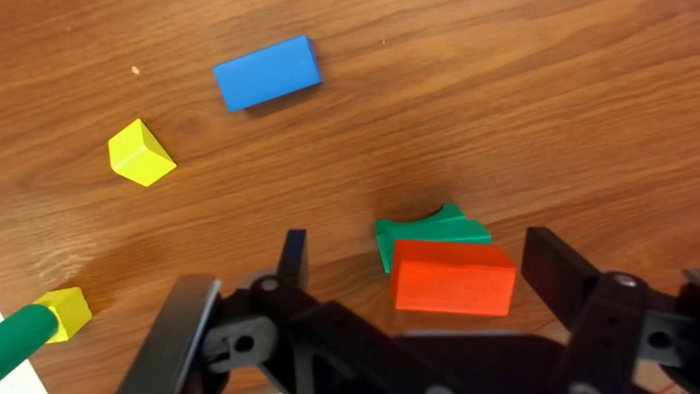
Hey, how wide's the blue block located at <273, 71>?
0.029 metres
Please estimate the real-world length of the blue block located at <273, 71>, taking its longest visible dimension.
0.062 metres
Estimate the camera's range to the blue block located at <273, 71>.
0.247 metres
